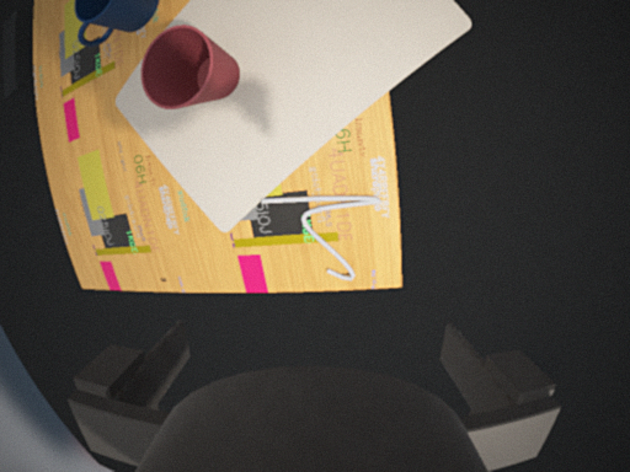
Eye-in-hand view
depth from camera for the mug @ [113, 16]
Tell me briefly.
The camera is separated from the mug @ [113, 16] by 0.270 metres.

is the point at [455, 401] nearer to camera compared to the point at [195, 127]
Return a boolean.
False

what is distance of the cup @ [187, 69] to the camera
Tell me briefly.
The cup @ [187, 69] appears at a camera distance of 0.324 metres.

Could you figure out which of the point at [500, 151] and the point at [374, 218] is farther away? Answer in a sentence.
In terms of distance to the camera, between the point at [500, 151] and the point at [374, 218] the larger belongs to the point at [500, 151].

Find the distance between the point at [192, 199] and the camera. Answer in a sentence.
In camera coordinates, the point at [192, 199] has a depth of 0.412 metres.

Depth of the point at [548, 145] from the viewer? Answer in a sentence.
In camera coordinates, the point at [548, 145] has a depth of 1.084 metres.

